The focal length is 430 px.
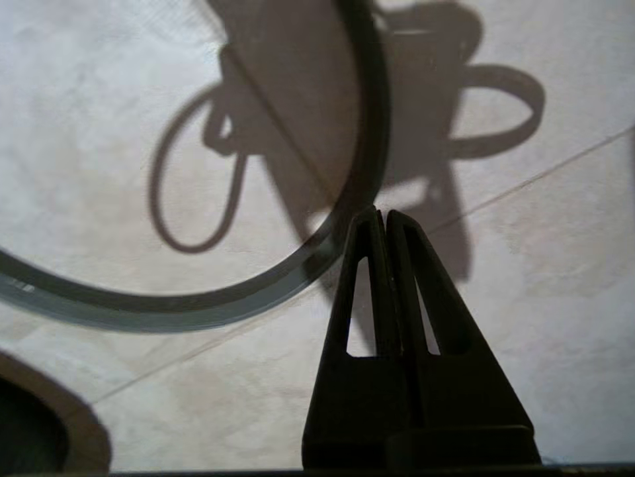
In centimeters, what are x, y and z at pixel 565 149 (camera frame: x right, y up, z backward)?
(15.1, 5.4, -24.6)

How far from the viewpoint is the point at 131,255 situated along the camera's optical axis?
0.863 ft

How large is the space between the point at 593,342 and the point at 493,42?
29.1cm

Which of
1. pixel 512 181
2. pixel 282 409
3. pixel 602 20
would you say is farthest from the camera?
pixel 282 409

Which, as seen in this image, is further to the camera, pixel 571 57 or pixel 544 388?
pixel 544 388

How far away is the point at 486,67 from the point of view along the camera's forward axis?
21.3 centimetres

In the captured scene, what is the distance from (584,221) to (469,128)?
12.1 centimetres

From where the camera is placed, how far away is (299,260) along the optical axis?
27.5 cm

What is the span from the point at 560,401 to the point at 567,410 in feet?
0.075

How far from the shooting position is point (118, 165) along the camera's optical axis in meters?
0.229

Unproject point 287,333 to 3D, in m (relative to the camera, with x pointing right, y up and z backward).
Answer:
(-0.021, -0.069, -0.315)

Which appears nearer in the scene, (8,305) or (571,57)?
(571,57)

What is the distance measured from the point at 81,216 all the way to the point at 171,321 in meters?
0.091

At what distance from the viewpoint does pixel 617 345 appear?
0.365 metres

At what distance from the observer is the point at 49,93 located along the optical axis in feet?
0.675

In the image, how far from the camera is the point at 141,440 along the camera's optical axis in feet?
1.212

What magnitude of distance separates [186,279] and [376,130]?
0.494 ft

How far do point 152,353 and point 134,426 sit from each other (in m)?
0.090

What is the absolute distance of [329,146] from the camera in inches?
9.18

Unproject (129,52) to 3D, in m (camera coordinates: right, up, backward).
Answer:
(-0.083, 0.083, -0.198)

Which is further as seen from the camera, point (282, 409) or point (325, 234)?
point (282, 409)

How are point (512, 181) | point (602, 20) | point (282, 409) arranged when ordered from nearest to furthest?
point (602, 20), point (512, 181), point (282, 409)

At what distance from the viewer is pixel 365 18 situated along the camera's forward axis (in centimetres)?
19.4
